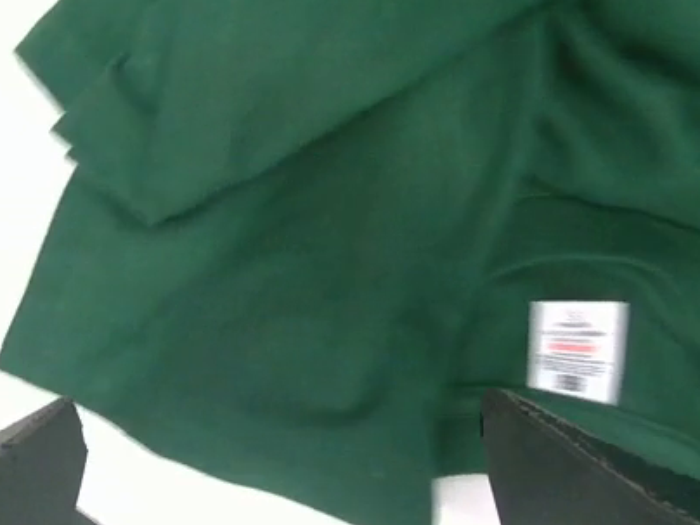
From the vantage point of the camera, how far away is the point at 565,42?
22.4 cm

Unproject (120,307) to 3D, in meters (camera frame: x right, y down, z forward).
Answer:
(-0.081, 0.016, 0.231)

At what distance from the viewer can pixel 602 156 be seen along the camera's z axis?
21.7 centimetres

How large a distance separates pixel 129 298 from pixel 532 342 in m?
0.137

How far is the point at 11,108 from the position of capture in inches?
9.83

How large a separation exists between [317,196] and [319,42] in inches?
1.96

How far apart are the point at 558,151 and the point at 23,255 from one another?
192mm

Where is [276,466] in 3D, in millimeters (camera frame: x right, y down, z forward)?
(-26, 71, 229)

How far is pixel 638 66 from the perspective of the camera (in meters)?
0.218

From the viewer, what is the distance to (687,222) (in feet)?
0.703

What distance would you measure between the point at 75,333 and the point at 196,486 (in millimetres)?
71

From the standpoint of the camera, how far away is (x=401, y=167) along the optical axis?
9.09 inches

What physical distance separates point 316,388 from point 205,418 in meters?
0.041

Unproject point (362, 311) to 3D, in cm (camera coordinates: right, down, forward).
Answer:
(0.4, 1.7, 23.2)

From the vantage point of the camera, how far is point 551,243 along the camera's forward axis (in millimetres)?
221

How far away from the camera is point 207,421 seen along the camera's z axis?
23.1 cm

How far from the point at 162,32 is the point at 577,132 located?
0.139m

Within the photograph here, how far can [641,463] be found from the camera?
3.99 inches
